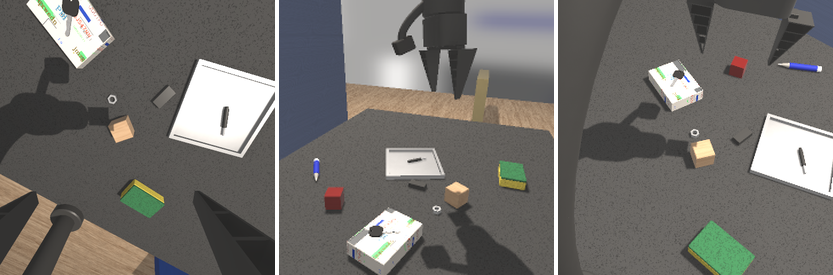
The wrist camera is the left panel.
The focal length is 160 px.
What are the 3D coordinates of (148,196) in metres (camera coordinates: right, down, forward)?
(0.026, 0.138, 0.367)

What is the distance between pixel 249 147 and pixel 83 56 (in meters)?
0.367

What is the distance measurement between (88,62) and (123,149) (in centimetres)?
18.7

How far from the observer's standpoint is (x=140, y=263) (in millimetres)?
1769

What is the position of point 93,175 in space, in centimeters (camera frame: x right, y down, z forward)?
(-10.9, 9.3, 38.6)

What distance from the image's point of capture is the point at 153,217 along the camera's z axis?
43.2cm

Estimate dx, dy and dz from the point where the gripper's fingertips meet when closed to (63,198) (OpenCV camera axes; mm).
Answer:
(-188, 129, 326)

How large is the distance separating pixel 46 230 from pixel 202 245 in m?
1.773

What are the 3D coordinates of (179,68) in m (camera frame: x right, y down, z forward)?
(0.075, -0.122, 0.281)

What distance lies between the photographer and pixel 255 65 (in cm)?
27.2

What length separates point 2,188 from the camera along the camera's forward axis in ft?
4.703

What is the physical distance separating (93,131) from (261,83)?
1.080ft

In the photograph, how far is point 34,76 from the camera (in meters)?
0.299

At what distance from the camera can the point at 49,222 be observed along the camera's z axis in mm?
1584

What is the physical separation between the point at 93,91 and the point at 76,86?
0.036 meters

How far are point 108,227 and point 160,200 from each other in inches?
7.89

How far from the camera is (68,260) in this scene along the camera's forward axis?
1.834 m

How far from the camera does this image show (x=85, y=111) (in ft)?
1.057

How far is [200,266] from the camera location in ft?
1.666
